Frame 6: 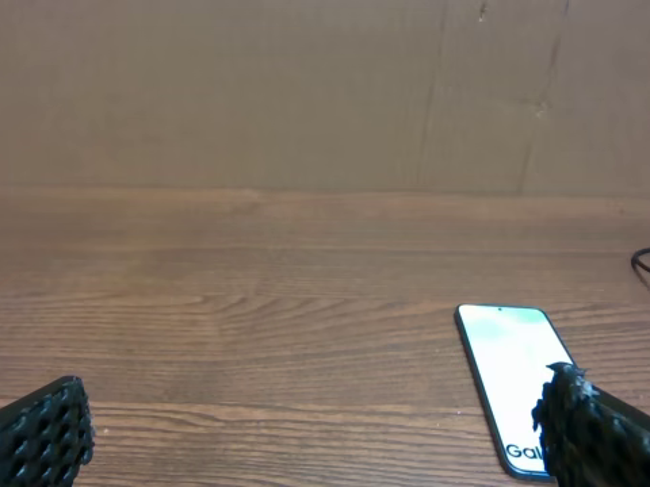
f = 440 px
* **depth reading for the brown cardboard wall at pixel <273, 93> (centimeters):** 56.1
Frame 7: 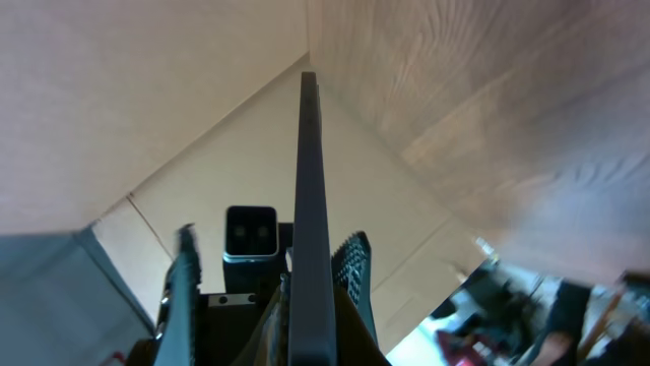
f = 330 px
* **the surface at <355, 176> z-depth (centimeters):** 93.7
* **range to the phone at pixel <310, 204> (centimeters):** 9.0
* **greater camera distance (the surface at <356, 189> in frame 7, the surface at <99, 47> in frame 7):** surface at <356, 189> in frame 7
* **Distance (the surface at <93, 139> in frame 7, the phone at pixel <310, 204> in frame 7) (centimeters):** 64.1
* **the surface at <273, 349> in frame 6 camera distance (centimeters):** 34.3
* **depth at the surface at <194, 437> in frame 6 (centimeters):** 27.2
